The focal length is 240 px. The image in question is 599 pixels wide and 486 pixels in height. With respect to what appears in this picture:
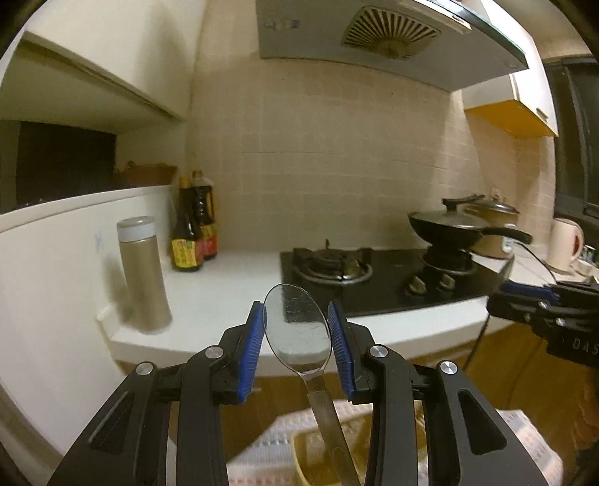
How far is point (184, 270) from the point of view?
0.64 metres

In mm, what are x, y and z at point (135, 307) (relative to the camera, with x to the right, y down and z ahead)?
(-287, 112, 329)

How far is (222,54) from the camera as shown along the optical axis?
2.244 ft

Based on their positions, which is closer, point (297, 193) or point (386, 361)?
point (386, 361)

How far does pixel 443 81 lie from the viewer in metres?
0.71

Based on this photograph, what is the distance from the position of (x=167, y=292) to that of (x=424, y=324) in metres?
0.57

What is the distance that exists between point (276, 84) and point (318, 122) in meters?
0.23

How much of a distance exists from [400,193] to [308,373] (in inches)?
36.70

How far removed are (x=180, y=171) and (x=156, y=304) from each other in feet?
1.99

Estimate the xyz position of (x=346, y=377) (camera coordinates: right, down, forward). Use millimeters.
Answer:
(16, 44, 67)

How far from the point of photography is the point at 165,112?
587 mm

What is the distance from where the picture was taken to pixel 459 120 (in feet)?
2.74

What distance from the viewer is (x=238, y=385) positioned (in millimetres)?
63

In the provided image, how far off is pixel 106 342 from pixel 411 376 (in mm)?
478

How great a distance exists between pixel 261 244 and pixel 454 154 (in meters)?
0.97

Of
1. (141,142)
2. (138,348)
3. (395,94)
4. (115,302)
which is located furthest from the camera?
(395,94)

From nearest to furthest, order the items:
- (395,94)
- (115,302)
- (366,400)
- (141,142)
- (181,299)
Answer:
(366,400)
(115,302)
(181,299)
(141,142)
(395,94)

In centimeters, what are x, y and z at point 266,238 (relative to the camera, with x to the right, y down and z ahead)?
(-12.6, -1.6, 89.3)

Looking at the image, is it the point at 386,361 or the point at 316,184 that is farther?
the point at 316,184

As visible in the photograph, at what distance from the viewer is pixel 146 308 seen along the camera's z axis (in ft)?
1.09

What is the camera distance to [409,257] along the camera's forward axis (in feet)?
2.52

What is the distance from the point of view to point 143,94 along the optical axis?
41.0 centimetres

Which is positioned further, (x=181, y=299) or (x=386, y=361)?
(x=181, y=299)
